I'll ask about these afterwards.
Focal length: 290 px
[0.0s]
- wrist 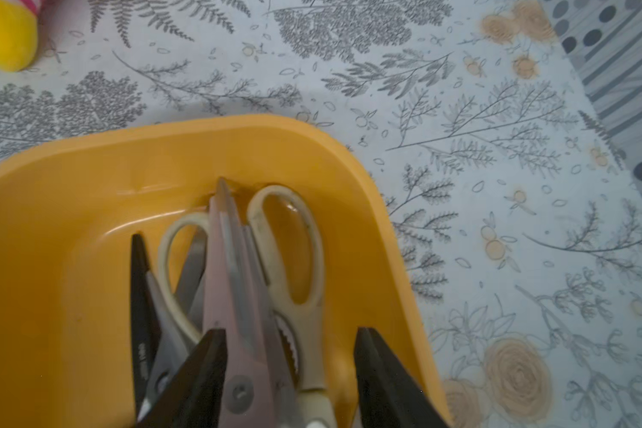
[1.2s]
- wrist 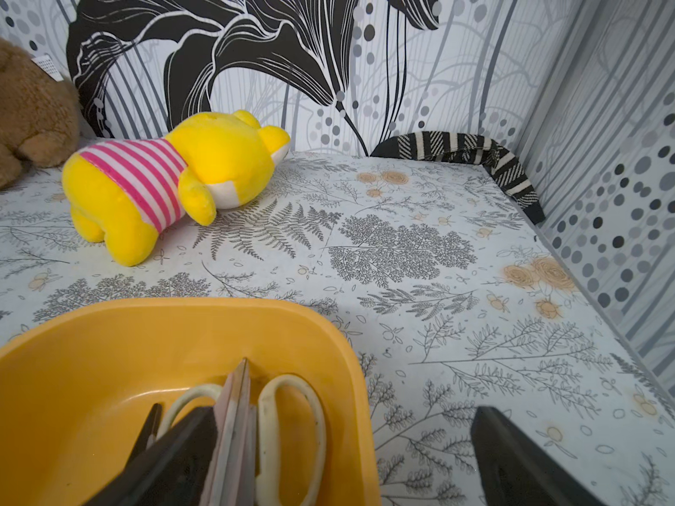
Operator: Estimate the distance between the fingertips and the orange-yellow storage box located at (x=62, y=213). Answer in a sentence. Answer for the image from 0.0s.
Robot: The orange-yellow storage box located at (x=62, y=213) sits 109 millimeters from the gripper's fingertips.
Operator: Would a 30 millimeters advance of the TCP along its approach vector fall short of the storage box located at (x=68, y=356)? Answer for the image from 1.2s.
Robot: yes
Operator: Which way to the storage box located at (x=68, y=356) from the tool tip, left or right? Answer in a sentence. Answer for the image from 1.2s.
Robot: To grasp the storage box located at (x=68, y=356), the jaws have to slide left.
